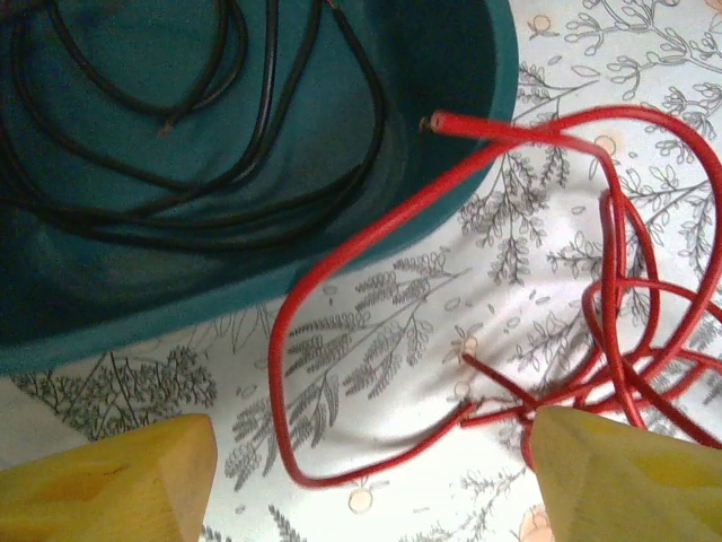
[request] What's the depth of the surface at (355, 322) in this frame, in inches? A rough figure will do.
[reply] It's roughly 6 inches from the lens.
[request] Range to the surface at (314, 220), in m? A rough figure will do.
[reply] It's 0.15 metres away.
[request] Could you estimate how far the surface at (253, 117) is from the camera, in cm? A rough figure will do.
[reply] Somewhere near 16 centimetres.
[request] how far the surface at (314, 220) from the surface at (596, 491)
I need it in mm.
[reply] About 112 millimetres, straight-line.
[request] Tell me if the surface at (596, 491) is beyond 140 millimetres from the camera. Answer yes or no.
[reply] No
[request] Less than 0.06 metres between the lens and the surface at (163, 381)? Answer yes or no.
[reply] No
